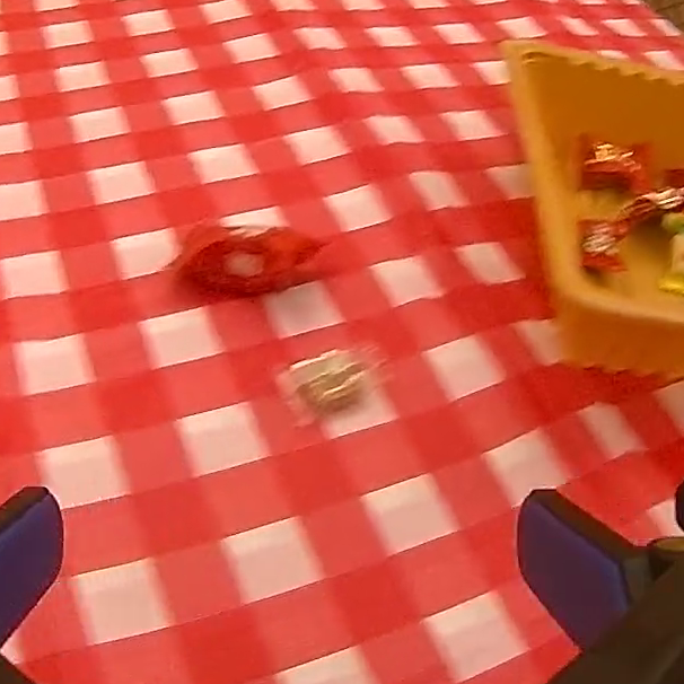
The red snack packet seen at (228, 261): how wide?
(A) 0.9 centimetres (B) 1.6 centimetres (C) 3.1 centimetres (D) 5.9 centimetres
C

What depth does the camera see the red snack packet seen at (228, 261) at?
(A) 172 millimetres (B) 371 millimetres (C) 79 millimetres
B

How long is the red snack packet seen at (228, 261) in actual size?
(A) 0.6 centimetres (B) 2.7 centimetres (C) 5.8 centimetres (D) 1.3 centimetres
C

